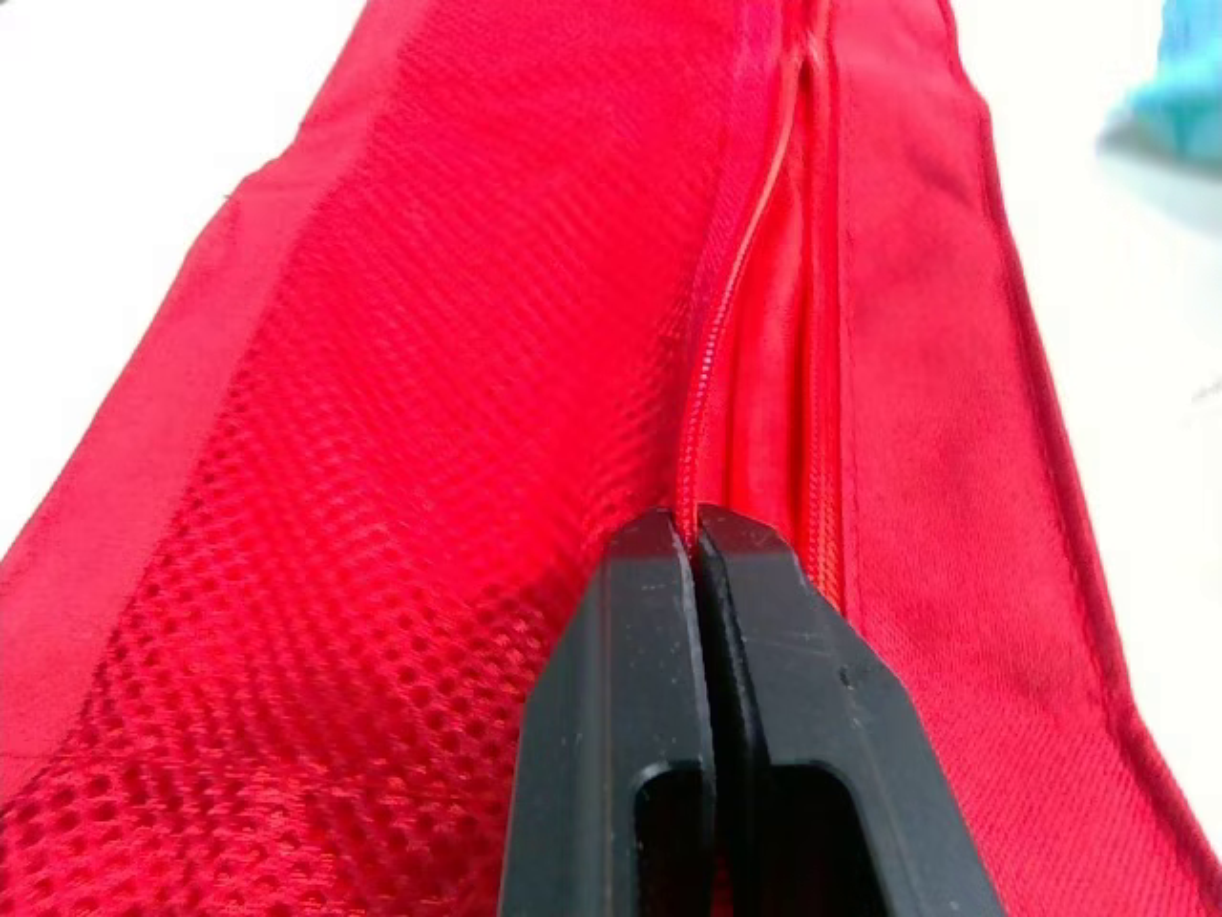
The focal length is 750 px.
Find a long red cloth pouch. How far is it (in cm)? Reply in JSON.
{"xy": [346, 440], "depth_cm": 12.0}
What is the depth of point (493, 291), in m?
0.134
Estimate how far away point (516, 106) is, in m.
0.159
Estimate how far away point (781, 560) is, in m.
0.074
